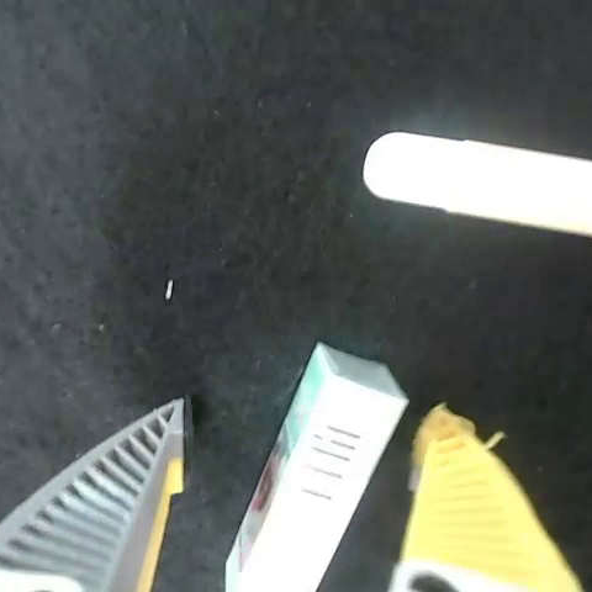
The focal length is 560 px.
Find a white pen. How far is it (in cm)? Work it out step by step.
Position in the image: (503, 185)
Edges: (492, 219), (504, 146)
Span in the image = sqrt((504 - 492)^2 + (219 - 146)^2) = 74 px
Actual span: about 1.4 cm
Distance from the camera = focal length * actual span / span in the image = 560 * 1.4 / 74 = 10.6 cm
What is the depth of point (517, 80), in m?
0.10
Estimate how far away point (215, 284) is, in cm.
11.7
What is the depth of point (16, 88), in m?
0.11
